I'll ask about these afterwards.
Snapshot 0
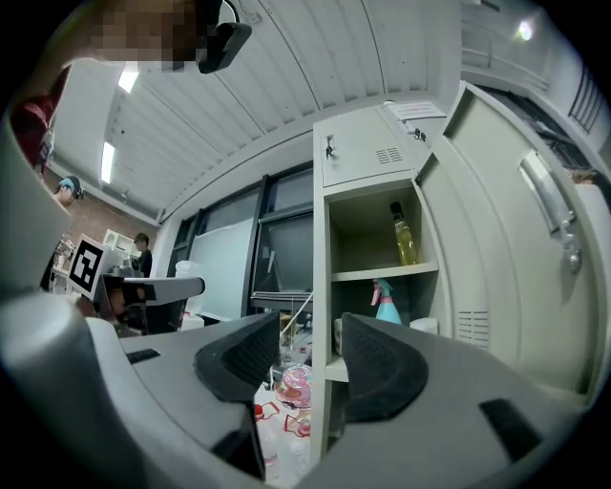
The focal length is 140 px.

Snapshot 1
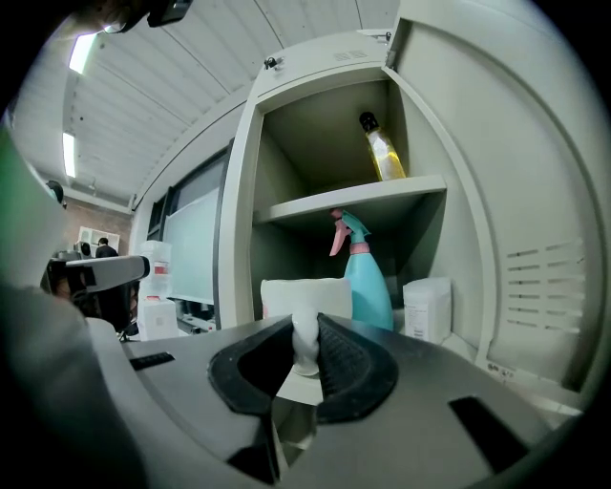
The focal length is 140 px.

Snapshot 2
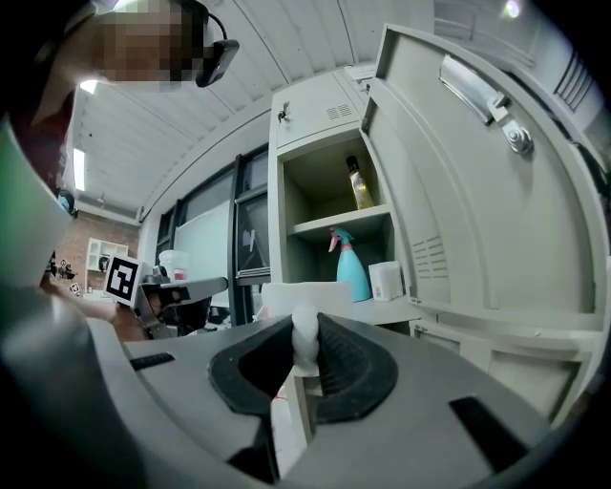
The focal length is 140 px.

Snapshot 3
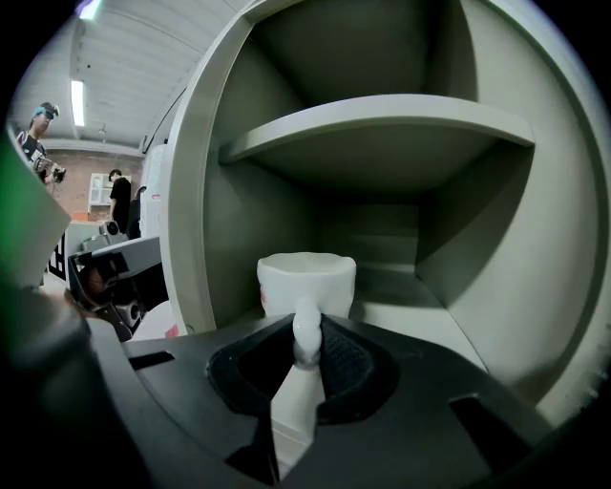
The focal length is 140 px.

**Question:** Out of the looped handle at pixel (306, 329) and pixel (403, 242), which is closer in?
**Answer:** the looped handle at pixel (306, 329)

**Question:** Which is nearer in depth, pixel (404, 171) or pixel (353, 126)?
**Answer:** pixel (353, 126)

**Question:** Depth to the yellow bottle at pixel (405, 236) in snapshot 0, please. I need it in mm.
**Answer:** around 352mm

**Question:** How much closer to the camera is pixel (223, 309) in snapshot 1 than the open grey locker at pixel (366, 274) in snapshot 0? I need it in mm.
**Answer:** 186mm

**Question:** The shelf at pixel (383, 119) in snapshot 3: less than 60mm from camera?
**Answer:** no

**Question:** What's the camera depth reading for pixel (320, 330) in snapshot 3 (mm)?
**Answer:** around 98mm

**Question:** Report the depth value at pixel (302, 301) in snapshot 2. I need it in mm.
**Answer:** around 119mm

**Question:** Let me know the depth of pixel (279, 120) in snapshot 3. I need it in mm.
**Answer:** around 115mm

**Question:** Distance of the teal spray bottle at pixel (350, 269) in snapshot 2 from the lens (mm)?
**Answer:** around 351mm

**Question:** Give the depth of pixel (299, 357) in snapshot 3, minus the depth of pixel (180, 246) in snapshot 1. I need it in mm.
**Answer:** -1461mm

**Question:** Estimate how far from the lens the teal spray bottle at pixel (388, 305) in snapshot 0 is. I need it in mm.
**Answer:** around 327mm

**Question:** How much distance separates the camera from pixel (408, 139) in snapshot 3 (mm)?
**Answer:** around 113mm

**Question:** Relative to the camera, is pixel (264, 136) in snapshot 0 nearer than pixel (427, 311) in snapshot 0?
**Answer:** no

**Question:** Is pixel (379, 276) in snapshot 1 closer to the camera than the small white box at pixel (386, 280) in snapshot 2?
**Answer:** yes

